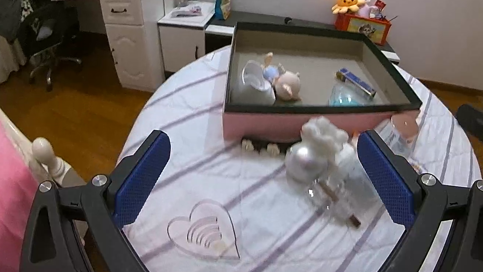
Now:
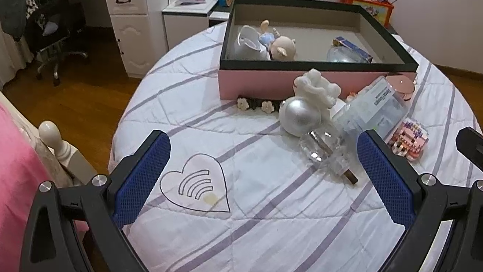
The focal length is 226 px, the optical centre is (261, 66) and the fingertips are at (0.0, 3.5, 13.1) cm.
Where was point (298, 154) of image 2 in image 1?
[304, 199]
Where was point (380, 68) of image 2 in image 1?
[385, 109]
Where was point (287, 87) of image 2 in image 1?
[293, 130]
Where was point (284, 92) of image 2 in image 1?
[289, 134]
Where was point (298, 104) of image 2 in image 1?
[305, 152]
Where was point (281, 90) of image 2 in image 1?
[287, 132]
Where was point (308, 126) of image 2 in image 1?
[314, 172]
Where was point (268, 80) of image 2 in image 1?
[273, 123]
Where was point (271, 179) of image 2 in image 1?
[278, 225]
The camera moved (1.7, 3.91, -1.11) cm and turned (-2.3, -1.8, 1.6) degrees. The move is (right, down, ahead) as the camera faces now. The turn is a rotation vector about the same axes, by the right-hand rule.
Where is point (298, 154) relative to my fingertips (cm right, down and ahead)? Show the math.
In image 1: (304, 199)
Lens distortion: too large to triangulate
Depth ≈ 22.0 cm
Right of the camera ≈ 3.9 cm
Down from the camera ≈ 9.1 cm
Offset = (right, down, depth) − fingertips = (3.9, 9.1, 22.0) − (0.0, 3.5, 13.1) = (3.9, 5.6, 8.9) cm
If I closed now, would that point be between the fingertips? no
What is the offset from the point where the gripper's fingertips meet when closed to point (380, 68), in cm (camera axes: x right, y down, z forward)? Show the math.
In image 1: (385, 109)
Lens distortion: too large to triangulate
Depth ≈ 26.9 cm
Right of the camera ≈ 15.7 cm
Down from the camera ≈ 0.3 cm
Offset = (right, down, depth) − fingertips = (15.7, 0.3, 26.9) − (0.0, 3.5, 13.1) = (15.7, -3.2, 13.8) cm
If I closed now, would that point be between the fingertips? no
